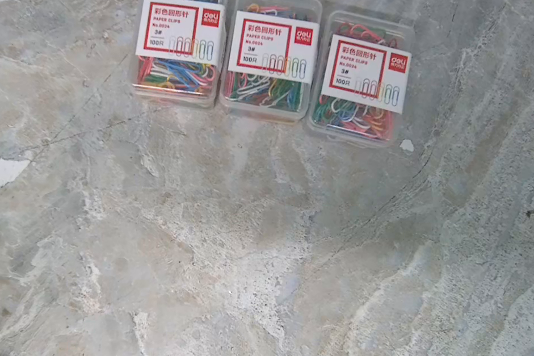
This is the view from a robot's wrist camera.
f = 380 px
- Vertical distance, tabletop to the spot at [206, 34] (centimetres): 2.5
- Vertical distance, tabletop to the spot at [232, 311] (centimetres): 0.0
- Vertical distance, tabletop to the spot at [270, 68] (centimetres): 2.4
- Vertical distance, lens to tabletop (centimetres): 23.2
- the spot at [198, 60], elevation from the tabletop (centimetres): 2.5
